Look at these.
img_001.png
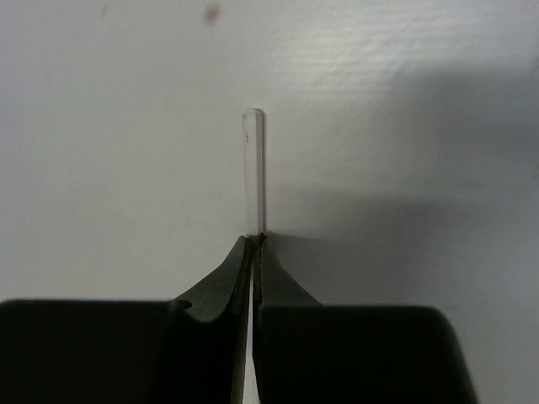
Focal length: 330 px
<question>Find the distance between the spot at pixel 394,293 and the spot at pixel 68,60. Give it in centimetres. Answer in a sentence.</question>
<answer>Between the spot at pixel 394,293 and the spot at pixel 68,60, the distance is 19.1 cm.</answer>
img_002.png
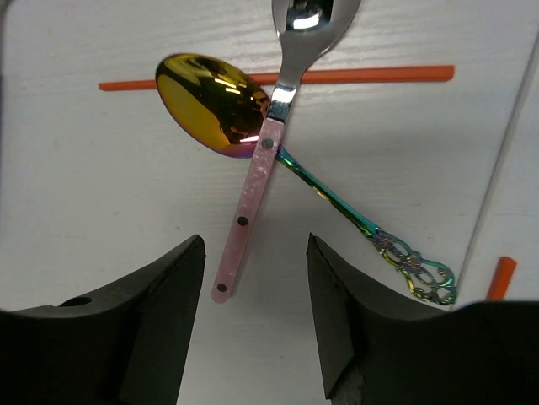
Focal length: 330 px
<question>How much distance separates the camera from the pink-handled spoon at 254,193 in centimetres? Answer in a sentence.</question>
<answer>The distance from the camera to the pink-handled spoon at 254,193 is 18.4 cm.</answer>
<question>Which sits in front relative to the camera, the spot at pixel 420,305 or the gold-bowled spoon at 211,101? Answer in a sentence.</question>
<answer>The nearer to the camera, of the spot at pixel 420,305 and the gold-bowled spoon at 211,101, is the spot at pixel 420,305.</answer>
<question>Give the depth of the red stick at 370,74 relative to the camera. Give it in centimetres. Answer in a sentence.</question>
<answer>From the viewpoint of this photo, the red stick at 370,74 is 16.7 cm away.</answer>
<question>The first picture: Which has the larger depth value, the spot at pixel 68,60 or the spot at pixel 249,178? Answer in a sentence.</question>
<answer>From the camera's viewpoint, the farther of the spot at pixel 68,60 and the spot at pixel 249,178 is the spot at pixel 68,60.</answer>
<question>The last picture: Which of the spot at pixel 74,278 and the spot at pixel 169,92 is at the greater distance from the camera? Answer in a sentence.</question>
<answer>Between the spot at pixel 74,278 and the spot at pixel 169,92, the greater distance from the camera belongs to the spot at pixel 74,278.</answer>
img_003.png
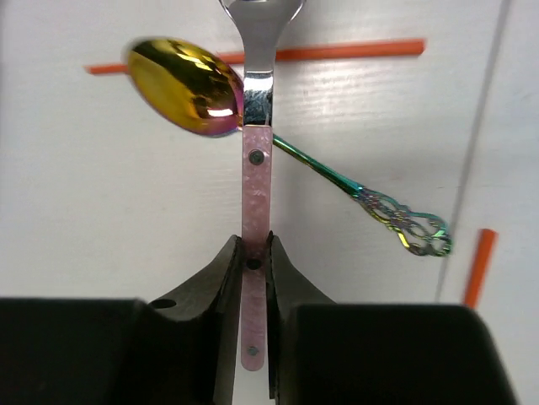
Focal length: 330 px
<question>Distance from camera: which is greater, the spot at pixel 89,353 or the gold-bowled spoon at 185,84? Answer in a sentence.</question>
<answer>Looking at the spot at pixel 89,353 and the gold-bowled spoon at 185,84, the one further back is the gold-bowled spoon at 185,84.</answer>
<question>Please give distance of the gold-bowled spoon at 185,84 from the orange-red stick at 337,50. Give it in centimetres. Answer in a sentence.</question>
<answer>The orange-red stick at 337,50 lies at a distance from the gold-bowled spoon at 185,84 of about 8.3 cm.</answer>
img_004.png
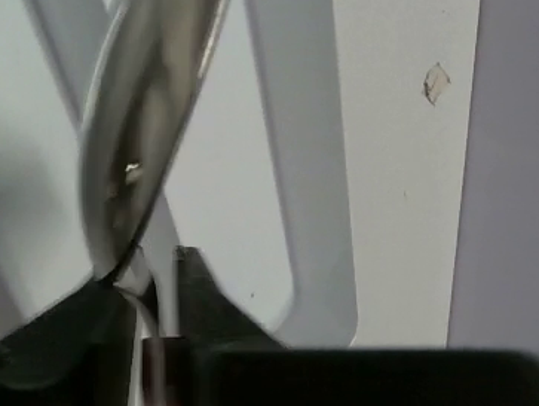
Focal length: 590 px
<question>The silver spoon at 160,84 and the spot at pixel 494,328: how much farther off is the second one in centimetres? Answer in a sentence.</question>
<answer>The spot at pixel 494,328 is more remote from the camera than the silver spoon at 160,84 by 41.3 cm.</answer>
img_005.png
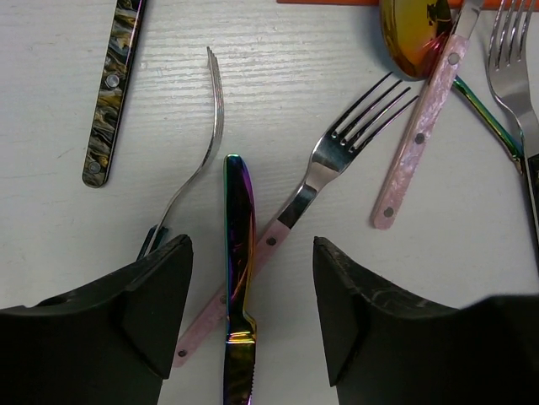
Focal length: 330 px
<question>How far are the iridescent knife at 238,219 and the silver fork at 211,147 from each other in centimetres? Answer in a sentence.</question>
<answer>The distance separating the iridescent knife at 238,219 and the silver fork at 211,147 is roughly 4.4 cm.</answer>
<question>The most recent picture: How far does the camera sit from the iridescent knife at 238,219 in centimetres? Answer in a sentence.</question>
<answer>From the lens, the iridescent knife at 238,219 is about 18.2 cm away.</answer>
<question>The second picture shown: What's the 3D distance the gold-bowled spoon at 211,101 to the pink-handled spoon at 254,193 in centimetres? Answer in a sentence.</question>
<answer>The gold-bowled spoon at 211,101 and the pink-handled spoon at 254,193 are 5.4 cm apart.</answer>
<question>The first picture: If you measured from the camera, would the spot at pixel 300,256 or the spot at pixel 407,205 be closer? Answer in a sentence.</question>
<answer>The spot at pixel 300,256 and the spot at pixel 407,205 differ in depth, and the closer of them is the spot at pixel 407,205.</answer>
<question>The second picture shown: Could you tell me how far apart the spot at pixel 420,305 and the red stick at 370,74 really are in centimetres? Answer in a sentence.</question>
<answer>As the crow flies, the spot at pixel 420,305 to the red stick at 370,74 is 12.8 cm.</answer>
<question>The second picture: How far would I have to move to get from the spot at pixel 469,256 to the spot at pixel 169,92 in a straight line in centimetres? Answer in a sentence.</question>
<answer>The segment joining the spot at pixel 469,256 and the spot at pixel 169,92 has a length of 18.5 cm.</answer>
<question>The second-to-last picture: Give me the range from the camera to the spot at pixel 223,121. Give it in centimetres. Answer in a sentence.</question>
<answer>The spot at pixel 223,121 sits 21.8 cm from the camera.</answer>
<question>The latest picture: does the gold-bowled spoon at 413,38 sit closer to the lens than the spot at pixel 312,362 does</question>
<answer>Yes</answer>
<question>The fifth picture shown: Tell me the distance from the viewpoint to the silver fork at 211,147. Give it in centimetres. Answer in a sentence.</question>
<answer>The z-distance from the camera to the silver fork at 211,147 is 18.8 cm.</answer>
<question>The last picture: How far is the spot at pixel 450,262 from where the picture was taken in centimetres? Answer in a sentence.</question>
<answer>The spot at pixel 450,262 has a depth from the camera of 22.3 cm.</answer>
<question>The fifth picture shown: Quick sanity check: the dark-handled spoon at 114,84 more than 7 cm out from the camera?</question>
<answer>Yes</answer>
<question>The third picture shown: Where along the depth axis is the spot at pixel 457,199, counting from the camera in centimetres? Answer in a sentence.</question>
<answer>The spot at pixel 457,199 lies at roughly 18.7 cm from the camera.</answer>
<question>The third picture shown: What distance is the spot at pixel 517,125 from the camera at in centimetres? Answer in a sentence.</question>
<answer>Measured from the camera, the spot at pixel 517,125 is 17.5 cm away.</answer>
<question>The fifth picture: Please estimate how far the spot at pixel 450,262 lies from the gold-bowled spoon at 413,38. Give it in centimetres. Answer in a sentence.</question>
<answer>The straight-line distance between the spot at pixel 450,262 and the gold-bowled spoon at 413,38 is 14.6 cm.</answer>
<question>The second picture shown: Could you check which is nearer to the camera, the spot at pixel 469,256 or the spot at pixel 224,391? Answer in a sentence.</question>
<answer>From the camera's viewpoint, the closer of the spot at pixel 469,256 and the spot at pixel 224,391 is the spot at pixel 469,256.</answer>
